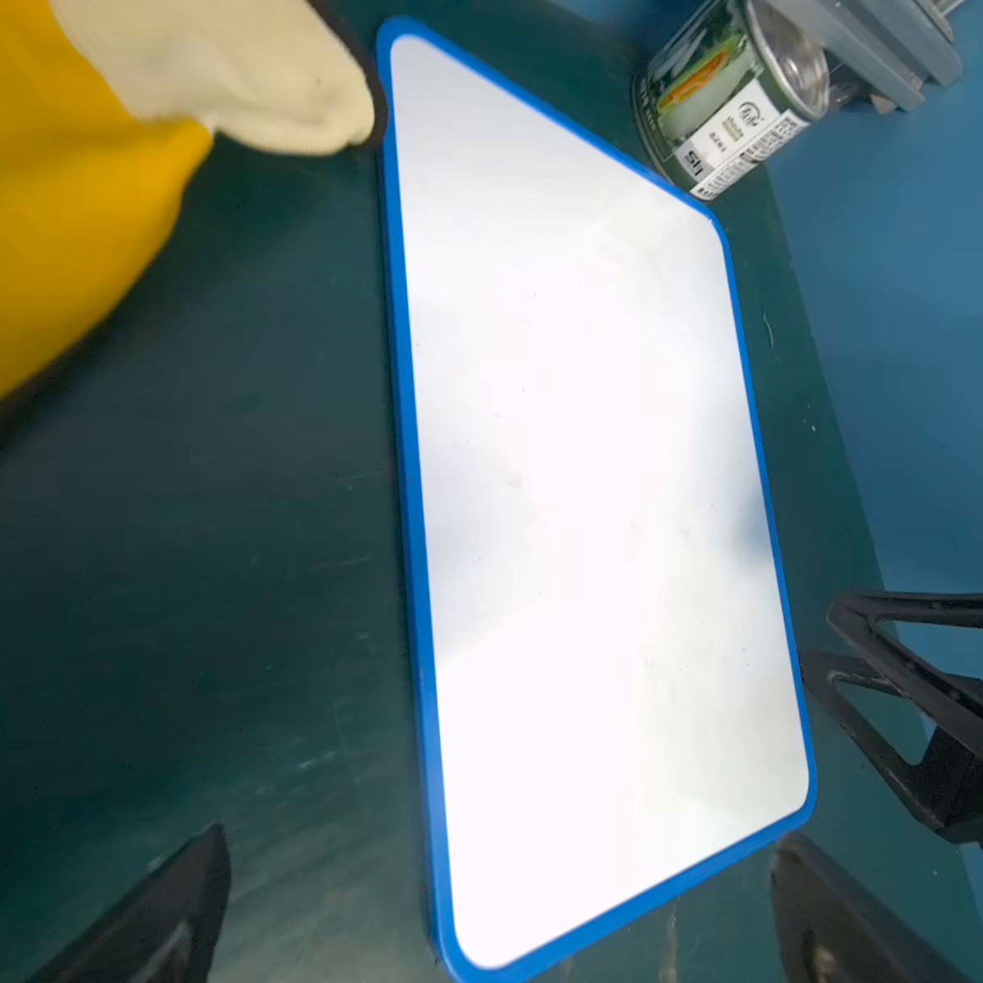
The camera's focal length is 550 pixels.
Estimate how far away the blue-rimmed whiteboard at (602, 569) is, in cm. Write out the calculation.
Physical size ≈ 29.5 cm
Edge pixels: (571, 123), (628, 921)
Size in pixels = √((628 − 571)² + (921 − 123)²) = 800 px
Depth = focal length × physical size / size in pixels = 550 × 29.5 / 800 = 20.3 cm
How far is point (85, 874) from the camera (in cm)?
10.9
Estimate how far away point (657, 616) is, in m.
0.217
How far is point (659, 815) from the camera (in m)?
0.200
